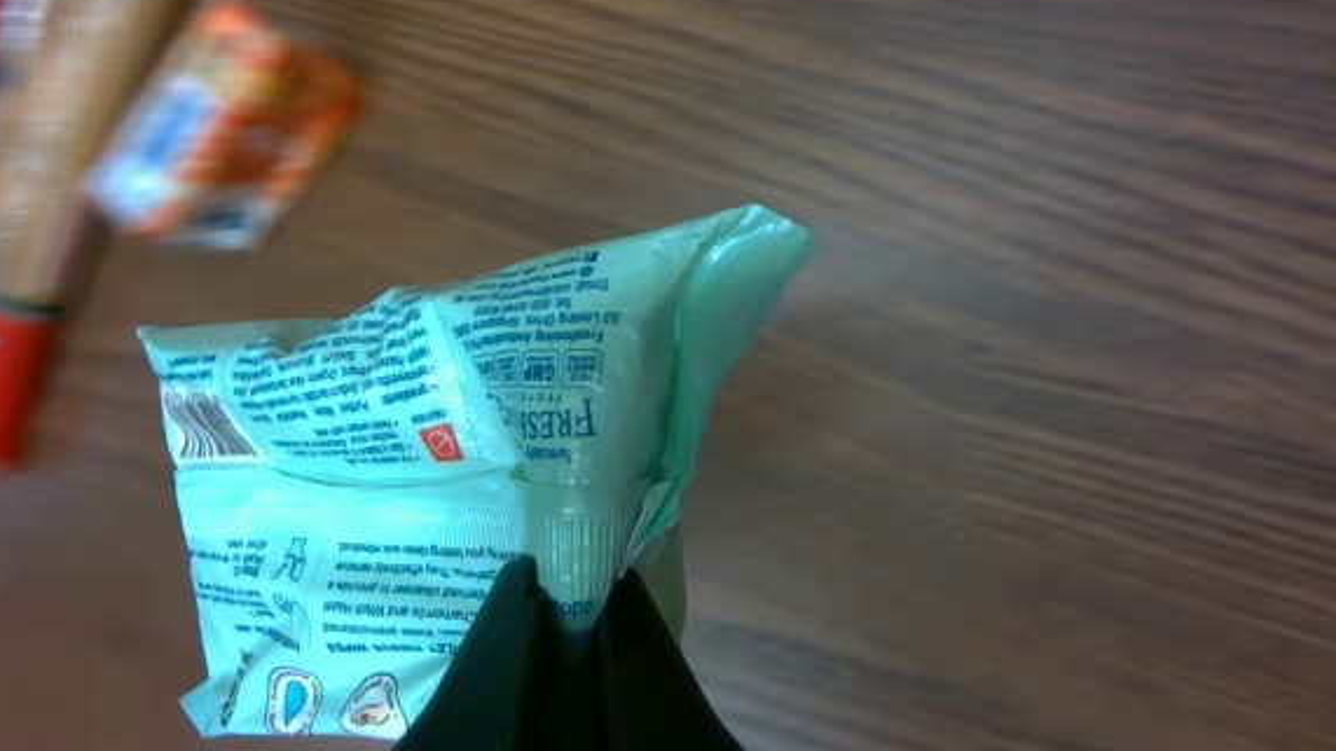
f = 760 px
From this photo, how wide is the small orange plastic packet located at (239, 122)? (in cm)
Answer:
5.5 cm
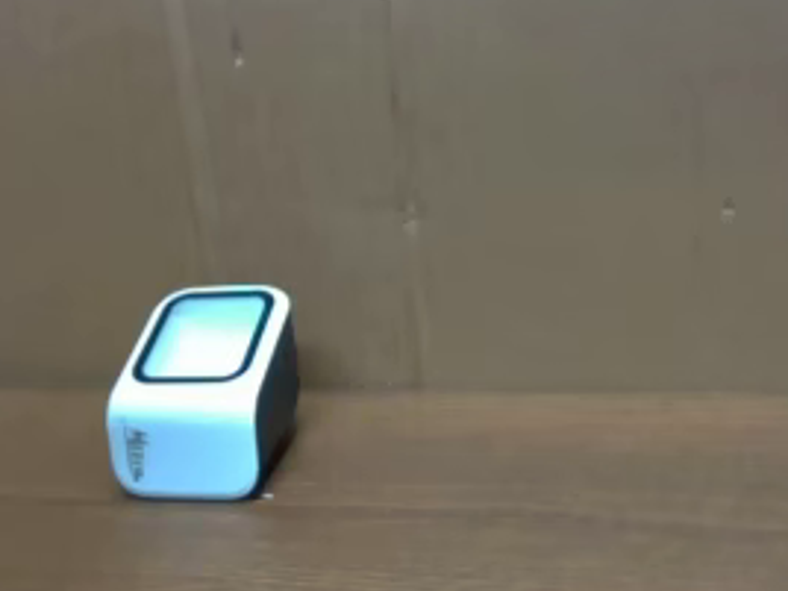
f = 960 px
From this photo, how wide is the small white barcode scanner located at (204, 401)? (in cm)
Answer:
10.7 cm
